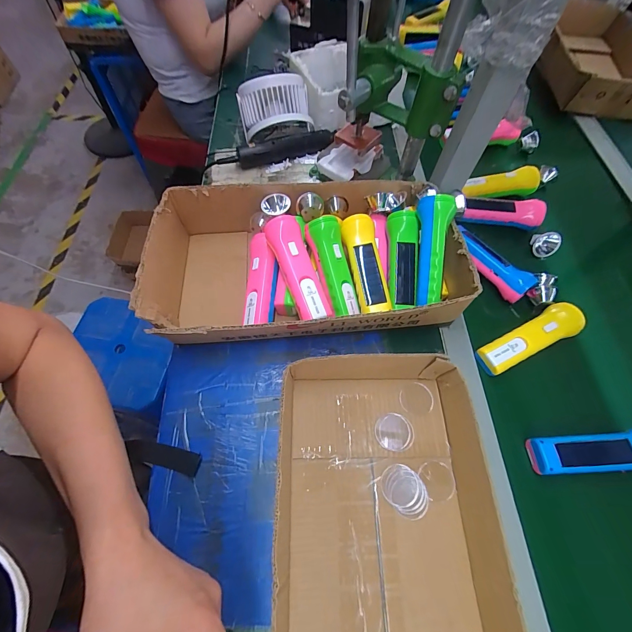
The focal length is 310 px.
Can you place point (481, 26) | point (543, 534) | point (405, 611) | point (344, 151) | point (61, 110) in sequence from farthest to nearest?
1. point (61, 110)
2. point (543, 534)
3. point (344, 151)
4. point (481, 26)
5. point (405, 611)

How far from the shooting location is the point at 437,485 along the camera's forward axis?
37.8 cm

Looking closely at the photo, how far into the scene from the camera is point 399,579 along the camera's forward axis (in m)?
0.340

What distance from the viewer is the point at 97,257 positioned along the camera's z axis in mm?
1408

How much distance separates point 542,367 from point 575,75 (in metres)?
0.698

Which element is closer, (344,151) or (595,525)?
(344,151)

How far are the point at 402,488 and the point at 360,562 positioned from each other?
9.1 centimetres

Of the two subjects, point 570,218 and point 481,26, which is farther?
point 570,218

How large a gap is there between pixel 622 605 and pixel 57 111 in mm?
3065

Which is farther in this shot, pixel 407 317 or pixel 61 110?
pixel 61 110

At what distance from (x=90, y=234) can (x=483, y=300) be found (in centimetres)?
166.9

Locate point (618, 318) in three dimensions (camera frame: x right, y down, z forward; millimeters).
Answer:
(686, 6, 715)

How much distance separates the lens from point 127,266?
122.6cm

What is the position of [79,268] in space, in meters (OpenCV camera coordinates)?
(-1.041, -0.211, 1.384)

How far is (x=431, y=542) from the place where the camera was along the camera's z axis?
35.9 centimetres

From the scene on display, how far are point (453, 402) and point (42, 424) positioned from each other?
0.430 metres

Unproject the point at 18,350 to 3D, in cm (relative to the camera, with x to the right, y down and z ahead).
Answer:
(-27.0, 3.2, 28.5)

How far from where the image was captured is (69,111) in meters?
1.883

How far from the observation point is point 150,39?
79.5 centimetres

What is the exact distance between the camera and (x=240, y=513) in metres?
0.370

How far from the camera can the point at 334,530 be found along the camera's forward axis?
0.356m

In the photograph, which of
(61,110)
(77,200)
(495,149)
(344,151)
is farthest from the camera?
(61,110)

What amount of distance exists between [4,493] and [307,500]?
27.1 centimetres
